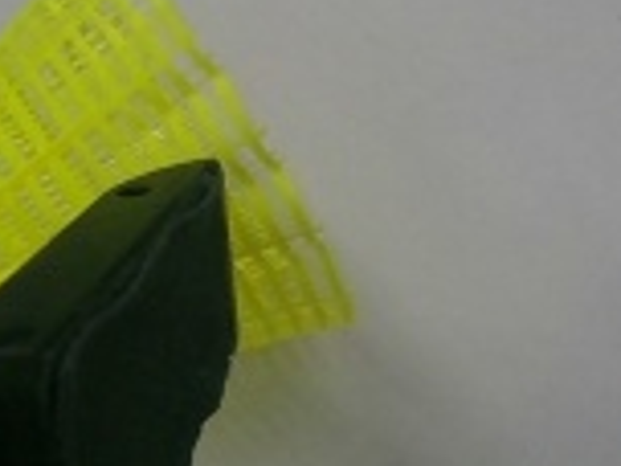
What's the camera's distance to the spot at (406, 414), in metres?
Close to 0.145 metres.
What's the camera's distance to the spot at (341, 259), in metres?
Close to 0.159 metres.
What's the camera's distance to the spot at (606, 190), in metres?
Close to 0.174 metres.
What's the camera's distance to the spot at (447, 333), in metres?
Close to 0.154 metres.
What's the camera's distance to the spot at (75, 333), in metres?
Close to 0.068 metres.
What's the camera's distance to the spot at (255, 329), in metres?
Close to 0.142 metres.
